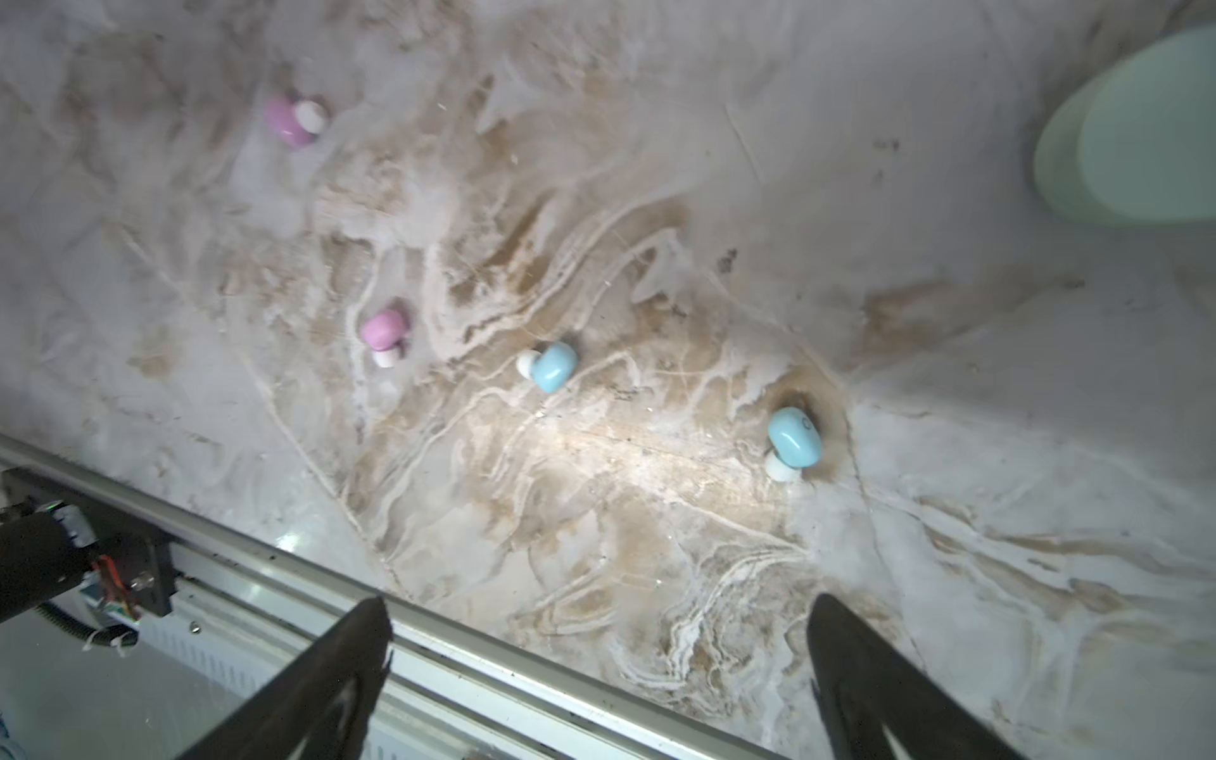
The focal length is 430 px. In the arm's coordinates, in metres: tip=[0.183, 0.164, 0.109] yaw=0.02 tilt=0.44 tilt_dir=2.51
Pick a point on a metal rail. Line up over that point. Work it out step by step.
Metal rail: at (461, 651)
Spot straight below the gripper: (673, 456)
Offset right in the picture ≈ -0.119 m
Offset up in the picture ≈ -0.128 m
Picture right, in the arm's axes = (cos(yaw), sin(yaw)) = (cos(0.02), sin(0.02)) = (1.000, 0.020)
Picture up, in the arm's axes = (-sin(yaw), cos(yaw)) = (-0.020, 1.000)
Move = offset right × picture right + offset up × picture up = -0.119 × (1.000, 0.020) + (-0.128) × (-0.020, 1.000) = (-0.116, -0.130) m
New position = tip + move = (0.183, 0.164) + (-0.116, -0.130) = (0.067, 0.034) m
Distance to move = √((-0.116)² + (-0.130)²) = 0.174 m
Already lined up (within 0.02 m)? 0.174 ≥ 0.02, so no
